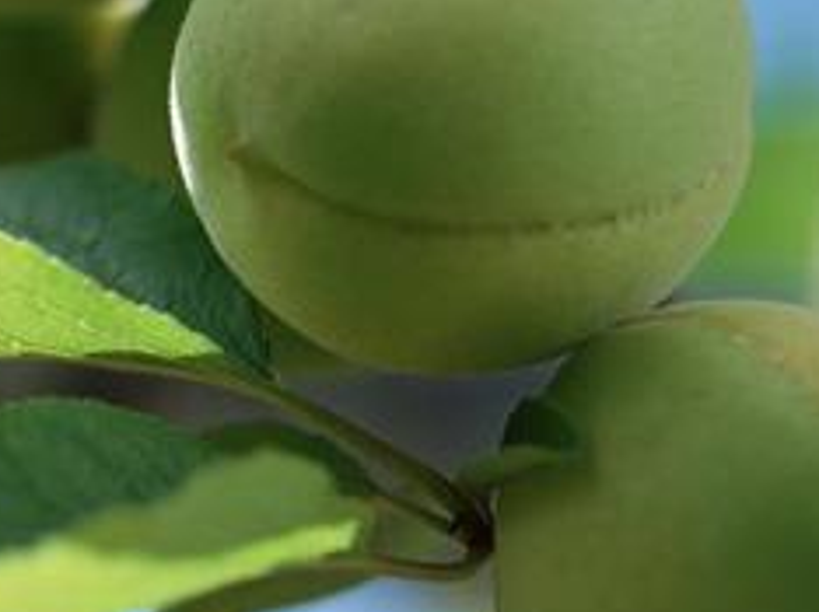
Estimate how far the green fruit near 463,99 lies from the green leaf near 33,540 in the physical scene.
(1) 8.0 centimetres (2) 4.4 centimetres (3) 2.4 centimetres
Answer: (2)
